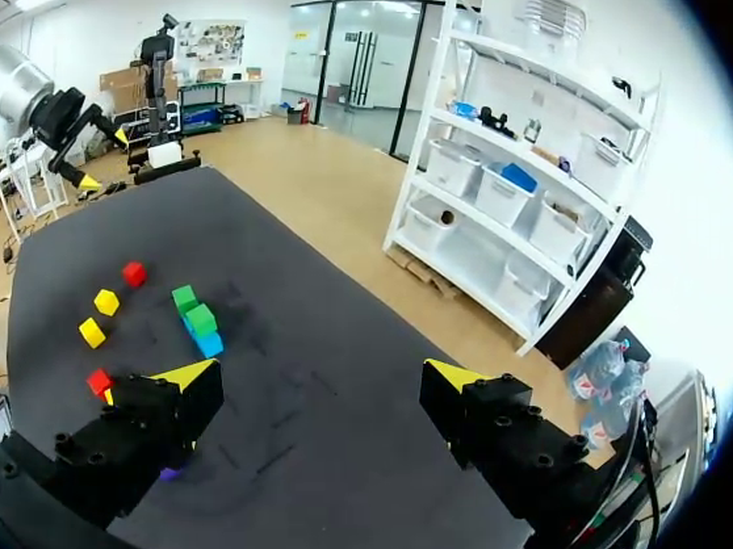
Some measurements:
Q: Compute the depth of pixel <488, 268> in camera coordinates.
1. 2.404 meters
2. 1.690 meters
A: 2
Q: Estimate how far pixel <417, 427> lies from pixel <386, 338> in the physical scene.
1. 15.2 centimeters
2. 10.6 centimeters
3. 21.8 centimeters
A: 1
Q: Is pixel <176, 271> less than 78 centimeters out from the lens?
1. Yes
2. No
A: 1
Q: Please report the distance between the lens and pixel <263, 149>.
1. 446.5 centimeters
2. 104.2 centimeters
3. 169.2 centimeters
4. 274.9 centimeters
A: 4
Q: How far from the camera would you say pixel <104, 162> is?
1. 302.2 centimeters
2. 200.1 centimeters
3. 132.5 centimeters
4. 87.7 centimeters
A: 2
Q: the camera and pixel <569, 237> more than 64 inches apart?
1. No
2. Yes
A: 1
